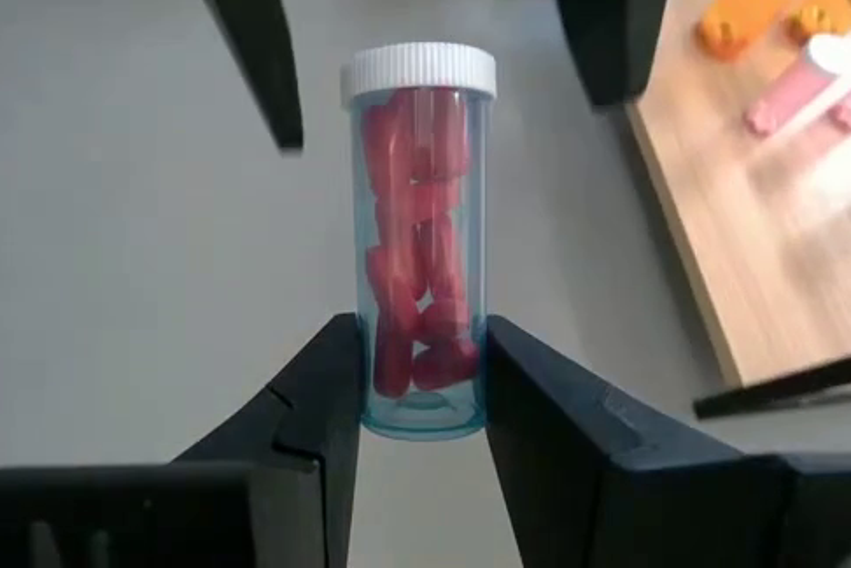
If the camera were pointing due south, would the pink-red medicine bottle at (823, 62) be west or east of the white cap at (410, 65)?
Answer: West
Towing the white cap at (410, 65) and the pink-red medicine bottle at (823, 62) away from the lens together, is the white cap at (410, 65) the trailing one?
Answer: Yes
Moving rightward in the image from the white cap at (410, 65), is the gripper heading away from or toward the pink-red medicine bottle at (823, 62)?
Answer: Toward
